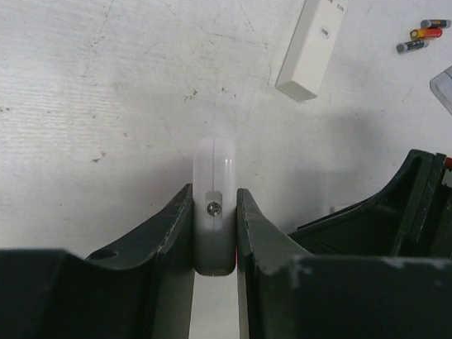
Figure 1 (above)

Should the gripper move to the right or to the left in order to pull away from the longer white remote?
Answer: left
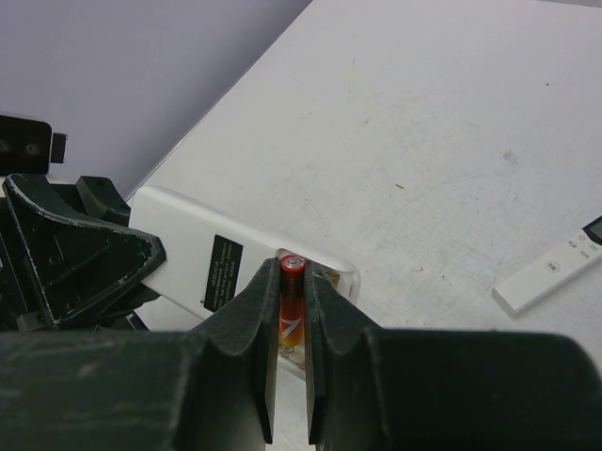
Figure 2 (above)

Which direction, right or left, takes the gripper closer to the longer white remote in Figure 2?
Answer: right
